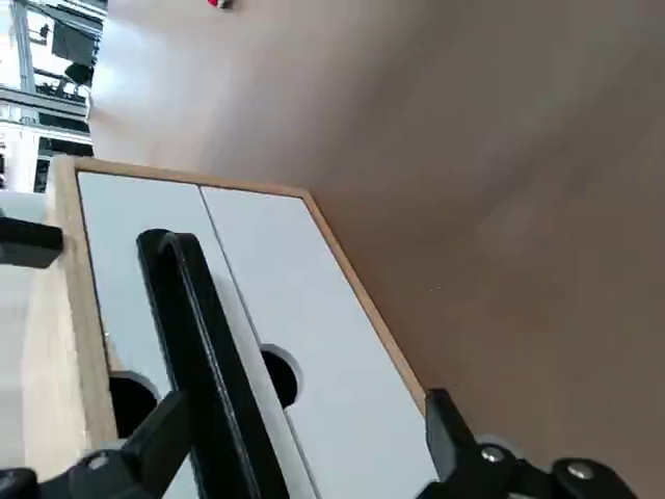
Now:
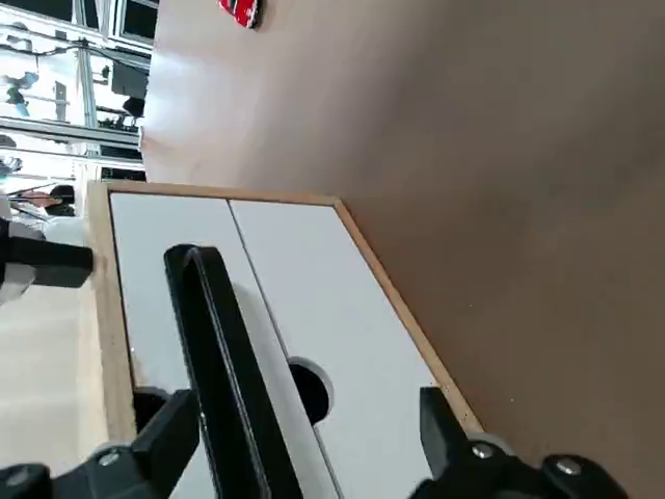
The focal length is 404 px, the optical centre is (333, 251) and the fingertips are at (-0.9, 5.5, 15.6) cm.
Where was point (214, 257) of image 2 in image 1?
[192, 244]
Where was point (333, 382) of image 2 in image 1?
[303, 371]
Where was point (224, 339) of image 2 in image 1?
[205, 326]
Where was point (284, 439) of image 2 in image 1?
[265, 425]
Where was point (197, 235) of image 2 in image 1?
[168, 220]
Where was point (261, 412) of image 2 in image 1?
[241, 397]
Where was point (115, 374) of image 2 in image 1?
[91, 360]
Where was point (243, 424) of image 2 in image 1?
[224, 407]
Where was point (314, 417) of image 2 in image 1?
[284, 401]
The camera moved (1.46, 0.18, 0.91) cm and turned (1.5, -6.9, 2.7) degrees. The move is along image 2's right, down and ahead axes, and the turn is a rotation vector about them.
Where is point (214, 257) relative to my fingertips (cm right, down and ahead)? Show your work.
Same point in image 1: (192, 244)
Lens distortion: small
With the camera's turn undone = (192, 244) rotated by (-1.5, 6.9, -2.7) degrees = (245, 260)
Disparity in x = 245 - 214 = 31 px
Pixels from centre = 245 - 333 = -88 px
Depth = (focal length * move right - pixels from centre * move ahead) / disparity = (404 * 1.46 - (-88) * 0.91) / 31 = (589.84 - (-80.08)) / 31 = 669.92 / 31 = 21.6 cm
Right of the camera = (x - centre x) * depth / focal length = (214 - 333) * 21.6 / 404 = -6.4 cm
Down from the camera = (y - centre y) * depth / focal length = (257 - 251) * 21.6 / 404 = 0.3 cm
Offset = (right, down, depth) - fingertips = (-6.4, 0.3, 21.6) - (-0.9, 5.5, 15.6) = (-5.5, -5.2, 6.0) cm
If I closed now, would that point be between the fingertips? no
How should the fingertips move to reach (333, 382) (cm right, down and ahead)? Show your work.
Same point in image 1: (303, 371)
Lens distortion: small
With the camera's turn undone = (303, 371) rotated by (-1.5, 6.9, -2.7) degrees = (358, 383)
Disparity in x = 358 - 333 = 25 px
Pixels from centre = 358 - 333 = 25 px
Depth = (focal length * move right - pixels from centre * move ahead) / disparity = (404 * 1.46 - 25 * 0.91) / 25 = (589.84 - 22.75) / 25 = 567.09 / 25 = 22.7 cm
Right of the camera = (x - centre x) * depth / focal length = (333 - 333) * 22.7 / 404 = 0.0 cm
Down from the camera = (y - centre y) * depth / focal length = (382 - 251) * 22.7 / 404 = 7.4 cm
Offset = (right, down, depth) - fingertips = (0.0, 7.4, 22.7) - (-0.9, 5.5, 15.6) = (0.9, 1.9, 7.1) cm
If I closed now, would that point be between the fingertips? no
